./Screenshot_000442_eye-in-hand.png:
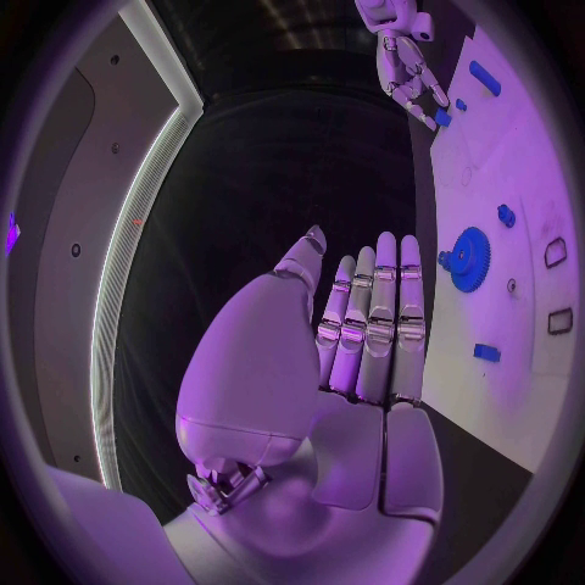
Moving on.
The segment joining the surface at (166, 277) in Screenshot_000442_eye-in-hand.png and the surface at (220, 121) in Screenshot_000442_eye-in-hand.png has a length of 1.09 meters.
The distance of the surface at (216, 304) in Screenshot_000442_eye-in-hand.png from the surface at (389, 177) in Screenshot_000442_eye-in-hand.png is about 0.89 meters.
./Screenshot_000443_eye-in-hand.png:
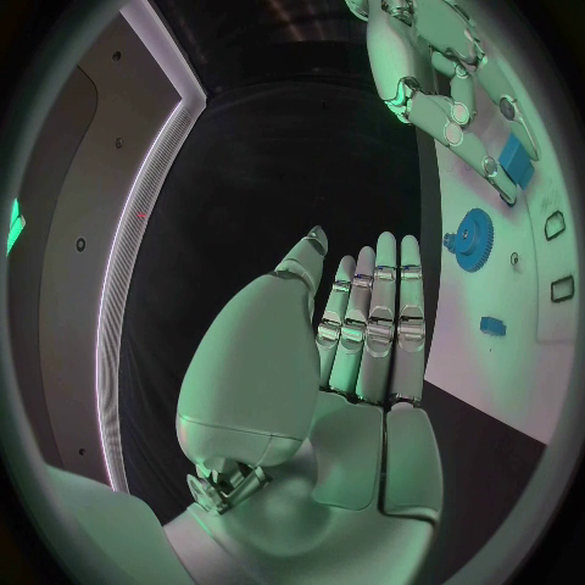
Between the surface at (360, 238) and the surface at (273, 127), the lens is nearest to the surface at (360, 238).
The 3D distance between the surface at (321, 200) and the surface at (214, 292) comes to 0.58 meters.
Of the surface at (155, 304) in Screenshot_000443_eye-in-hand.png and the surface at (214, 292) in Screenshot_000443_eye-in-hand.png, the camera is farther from the surface at (155, 304) in Screenshot_000443_eye-in-hand.png.
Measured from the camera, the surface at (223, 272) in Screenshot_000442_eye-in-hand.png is 0.71 meters away.
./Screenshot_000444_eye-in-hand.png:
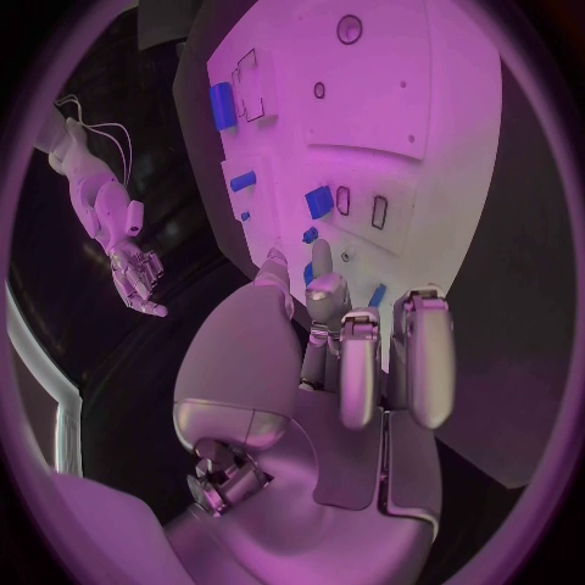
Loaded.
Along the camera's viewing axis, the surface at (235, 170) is 0.25 meters out.
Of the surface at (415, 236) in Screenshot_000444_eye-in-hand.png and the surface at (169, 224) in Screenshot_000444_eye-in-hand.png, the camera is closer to the surface at (415, 236) in Screenshot_000444_eye-in-hand.png.
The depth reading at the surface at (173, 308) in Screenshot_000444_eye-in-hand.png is 0.94 meters.
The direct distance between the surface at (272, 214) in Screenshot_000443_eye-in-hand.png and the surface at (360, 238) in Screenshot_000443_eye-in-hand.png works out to 0.38 meters.
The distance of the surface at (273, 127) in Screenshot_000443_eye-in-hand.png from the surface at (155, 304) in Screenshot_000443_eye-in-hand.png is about 1.13 meters.
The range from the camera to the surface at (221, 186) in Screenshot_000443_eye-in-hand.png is 0.81 meters.
